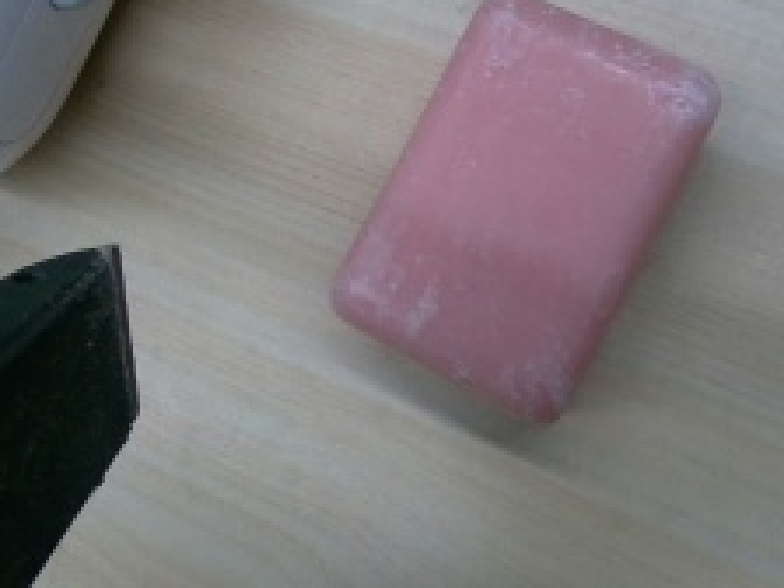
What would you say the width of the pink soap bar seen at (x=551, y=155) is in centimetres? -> Approximately 4.9 centimetres
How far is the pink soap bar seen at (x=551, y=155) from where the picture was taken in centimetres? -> Approximately 14.5 centimetres
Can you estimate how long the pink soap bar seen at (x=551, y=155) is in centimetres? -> Approximately 7.3 centimetres
